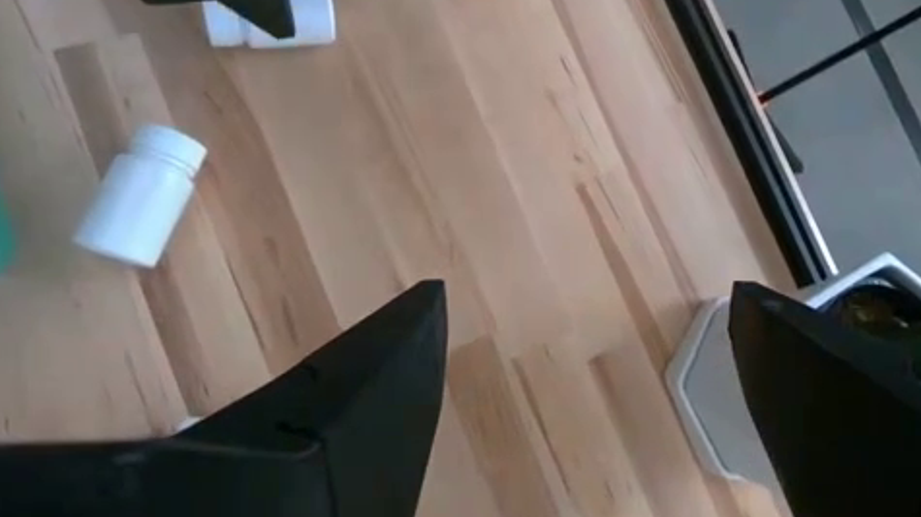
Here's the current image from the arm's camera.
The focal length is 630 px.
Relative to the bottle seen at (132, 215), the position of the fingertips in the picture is lower.
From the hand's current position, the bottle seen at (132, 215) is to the left.
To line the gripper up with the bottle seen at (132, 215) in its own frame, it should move 22cm left and 6cm down.
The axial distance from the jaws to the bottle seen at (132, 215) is 20cm.
